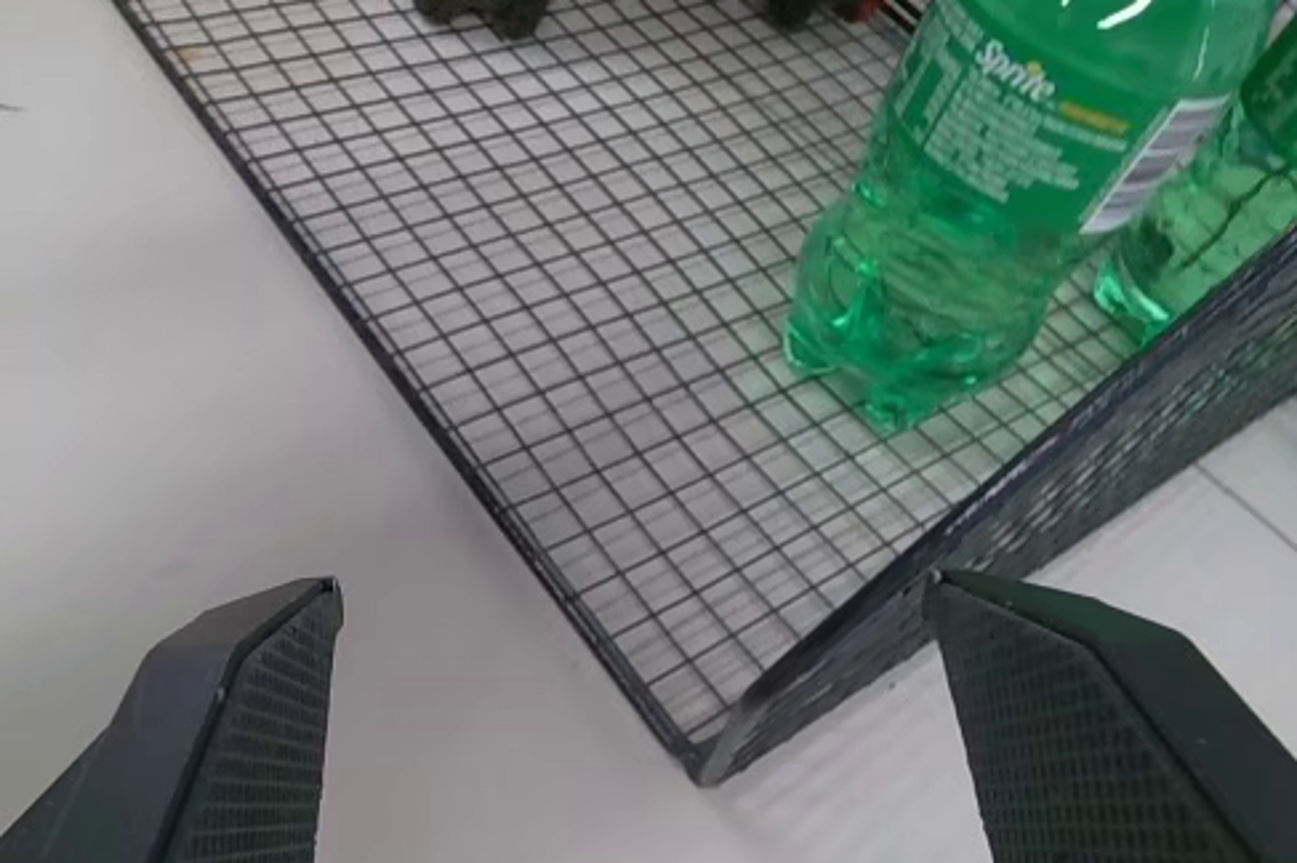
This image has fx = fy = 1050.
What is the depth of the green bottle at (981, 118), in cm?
21.6
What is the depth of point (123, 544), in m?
0.218
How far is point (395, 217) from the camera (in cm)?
28.9
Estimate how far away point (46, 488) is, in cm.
22.1
